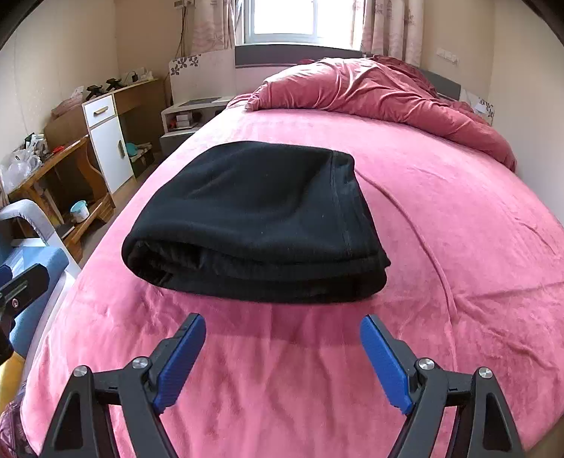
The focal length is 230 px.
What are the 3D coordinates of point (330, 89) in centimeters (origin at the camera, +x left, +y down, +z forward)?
(-21.8, -64.5, 90.8)

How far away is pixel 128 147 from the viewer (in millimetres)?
1379

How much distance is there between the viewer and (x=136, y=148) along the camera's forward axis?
143.3 cm

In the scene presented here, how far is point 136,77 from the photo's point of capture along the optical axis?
1315 millimetres

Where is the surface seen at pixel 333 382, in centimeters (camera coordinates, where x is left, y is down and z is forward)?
(-4.6, 13.5, 16.9)

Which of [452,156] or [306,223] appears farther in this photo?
[452,156]

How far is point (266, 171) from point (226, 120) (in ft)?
2.159

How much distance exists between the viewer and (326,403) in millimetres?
155

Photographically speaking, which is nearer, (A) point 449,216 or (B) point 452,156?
(A) point 449,216

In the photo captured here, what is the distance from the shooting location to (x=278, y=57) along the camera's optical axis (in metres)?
1.331

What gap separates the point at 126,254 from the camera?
0.200 meters

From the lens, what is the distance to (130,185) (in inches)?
51.53

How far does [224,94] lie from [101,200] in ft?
3.757

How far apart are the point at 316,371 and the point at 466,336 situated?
0.190 m

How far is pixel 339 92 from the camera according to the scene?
914mm

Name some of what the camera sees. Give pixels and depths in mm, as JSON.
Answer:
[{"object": "pink bed cover", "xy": [452, 223], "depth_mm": 346}, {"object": "black pants", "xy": [254, 223], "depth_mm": 217}]

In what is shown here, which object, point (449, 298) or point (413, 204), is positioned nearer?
point (449, 298)

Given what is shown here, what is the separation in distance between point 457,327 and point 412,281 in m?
0.084
